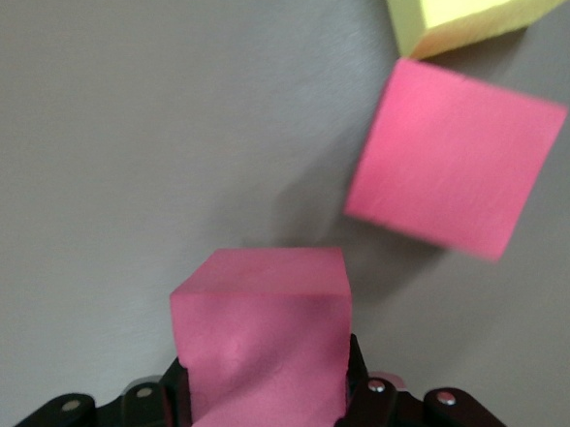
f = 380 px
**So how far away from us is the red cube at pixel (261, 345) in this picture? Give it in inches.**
approx. 4.8 in

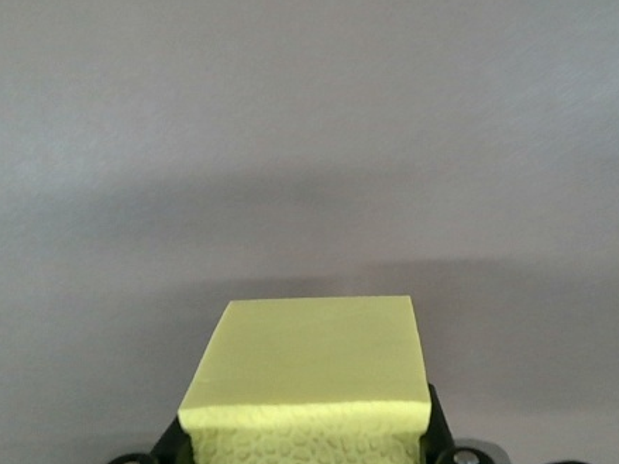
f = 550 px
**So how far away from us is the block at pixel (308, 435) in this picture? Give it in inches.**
approx. 5.2 in

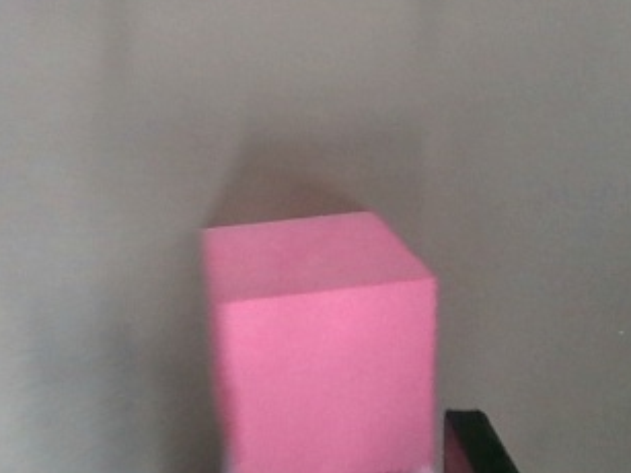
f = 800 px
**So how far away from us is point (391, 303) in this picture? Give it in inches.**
approx. 8.6 in

